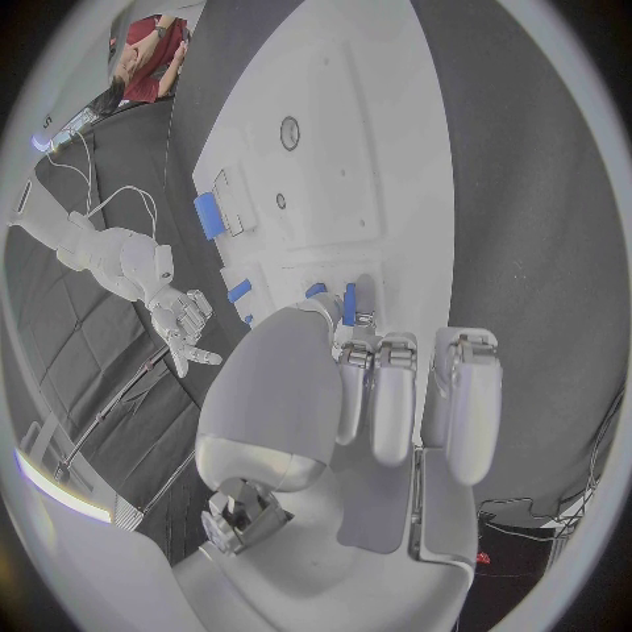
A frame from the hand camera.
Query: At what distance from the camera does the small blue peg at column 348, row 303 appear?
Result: 14.0 cm
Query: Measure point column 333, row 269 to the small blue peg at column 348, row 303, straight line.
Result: 3.1 cm
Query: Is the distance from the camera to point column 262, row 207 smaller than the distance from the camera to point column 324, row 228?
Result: No
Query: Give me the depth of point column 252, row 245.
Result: 23.7 cm
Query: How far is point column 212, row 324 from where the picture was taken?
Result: 112.6 cm
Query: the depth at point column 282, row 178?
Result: 14.1 cm
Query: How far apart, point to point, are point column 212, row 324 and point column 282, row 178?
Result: 122.4 cm
